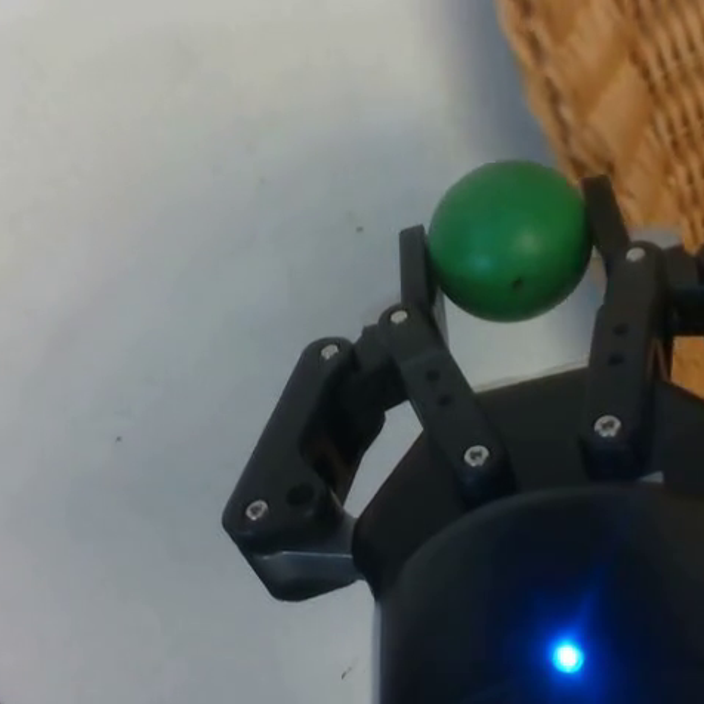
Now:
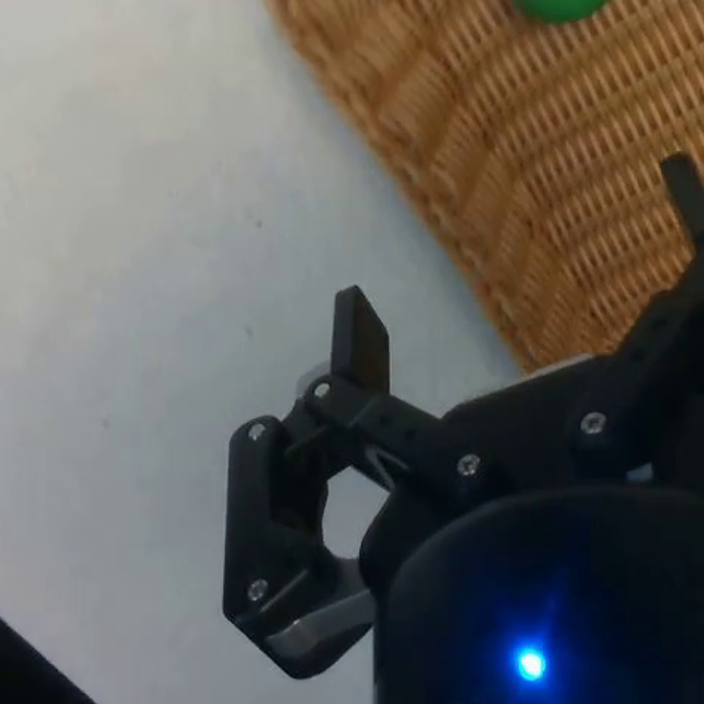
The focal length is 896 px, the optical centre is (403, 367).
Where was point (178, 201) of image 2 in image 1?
[270, 190]
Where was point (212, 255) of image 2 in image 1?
[296, 256]
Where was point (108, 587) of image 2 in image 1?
[84, 614]
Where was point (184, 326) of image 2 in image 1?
[242, 333]
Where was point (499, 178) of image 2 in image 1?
[672, 210]
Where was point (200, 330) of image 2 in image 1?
[261, 341]
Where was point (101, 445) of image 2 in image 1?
[110, 458]
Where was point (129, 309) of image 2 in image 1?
[180, 308]
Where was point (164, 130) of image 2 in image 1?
[274, 104]
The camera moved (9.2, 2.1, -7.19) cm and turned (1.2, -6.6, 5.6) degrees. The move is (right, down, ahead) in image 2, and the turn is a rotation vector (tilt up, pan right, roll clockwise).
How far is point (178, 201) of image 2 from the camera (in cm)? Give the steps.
In image 1: (270, 190)
Lens distortion: small
Without the rotation = (270, 190) rotated by (-1.2, 6.6, -5.6) degrees = (359, 220)
Disparity in x = 359 - 178 = 181 px
Pixels from centre = 359 - 403 = -44 px
Depth = (focal length * move right - pixels from centre * move ahead) / disparity = (896 * 9.2 - (-44) * (-7.19)) / 181 = (8243.2 - 316.36) / 181 = 7926.84 / 181 = 43.8 cm
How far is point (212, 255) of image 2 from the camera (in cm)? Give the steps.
In image 1: (296, 256)
Lens distortion: small
Without the rotation = (296, 256) rotated by (-1.2, 6.6, -5.6) degrees = (390, 282)
Disparity in x = 390 - 212 = 178 px
Pixels from centre = 390 - 403 = -13 px
Depth = (focal length * move right - pixels from centre * move ahead) / disparity = (896 * 9.2 - (-13) * (-7.19)) / 178 = (8243.2 - 93.47) / 178 = 8149.73 / 178 = 45.8 cm
